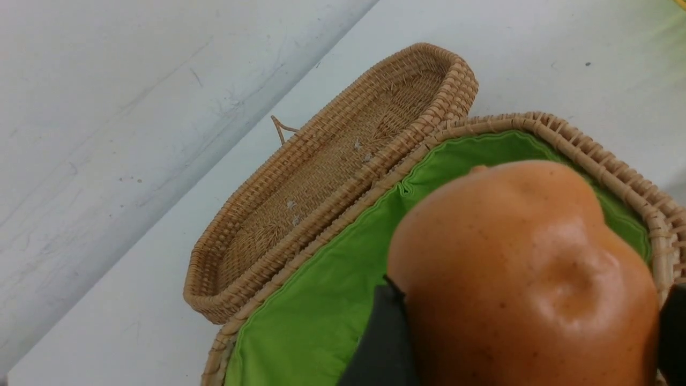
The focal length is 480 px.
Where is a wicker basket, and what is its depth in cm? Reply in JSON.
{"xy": [663, 215], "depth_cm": 18.4}
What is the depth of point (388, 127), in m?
0.35
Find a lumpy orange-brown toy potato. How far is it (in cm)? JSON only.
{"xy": [522, 279], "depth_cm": 8.8}
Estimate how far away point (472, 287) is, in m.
0.09
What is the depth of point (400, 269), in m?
0.10
